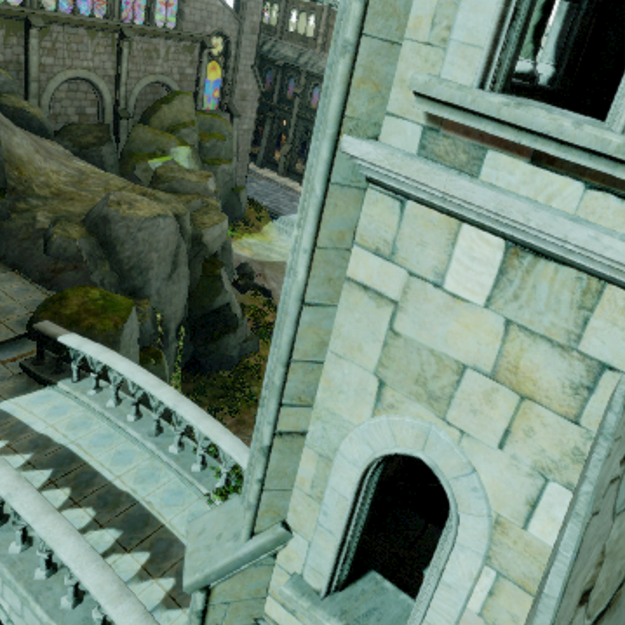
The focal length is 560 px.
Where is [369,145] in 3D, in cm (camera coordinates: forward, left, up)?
(334, -36, 105)

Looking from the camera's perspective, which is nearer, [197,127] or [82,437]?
[82,437]

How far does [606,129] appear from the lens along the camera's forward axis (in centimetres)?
258

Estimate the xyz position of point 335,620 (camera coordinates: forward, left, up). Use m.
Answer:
(4.98, -0.24, -2.54)

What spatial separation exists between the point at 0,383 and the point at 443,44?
47.0ft

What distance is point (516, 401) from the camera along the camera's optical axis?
136 inches

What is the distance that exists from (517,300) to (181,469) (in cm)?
1017

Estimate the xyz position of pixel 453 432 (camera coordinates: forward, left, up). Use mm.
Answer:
(3819, -984, -804)

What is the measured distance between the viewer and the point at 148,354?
19293mm

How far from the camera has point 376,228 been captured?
369 centimetres

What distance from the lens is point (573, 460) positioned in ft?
10.9

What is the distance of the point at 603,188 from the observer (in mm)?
2737

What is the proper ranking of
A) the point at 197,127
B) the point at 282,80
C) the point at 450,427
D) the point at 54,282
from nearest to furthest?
1. the point at 450,427
2. the point at 54,282
3. the point at 197,127
4. the point at 282,80

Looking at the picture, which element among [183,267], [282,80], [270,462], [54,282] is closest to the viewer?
[270,462]

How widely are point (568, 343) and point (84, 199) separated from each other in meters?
21.9

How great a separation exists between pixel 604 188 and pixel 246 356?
79.6ft

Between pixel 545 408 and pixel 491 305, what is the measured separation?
2.34 feet

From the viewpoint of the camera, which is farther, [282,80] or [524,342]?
[282,80]

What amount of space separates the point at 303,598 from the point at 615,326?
3632mm

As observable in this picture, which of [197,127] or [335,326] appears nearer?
[335,326]

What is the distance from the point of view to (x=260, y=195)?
43432mm

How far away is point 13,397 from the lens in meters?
14.2

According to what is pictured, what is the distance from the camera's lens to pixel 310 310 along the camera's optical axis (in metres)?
4.09
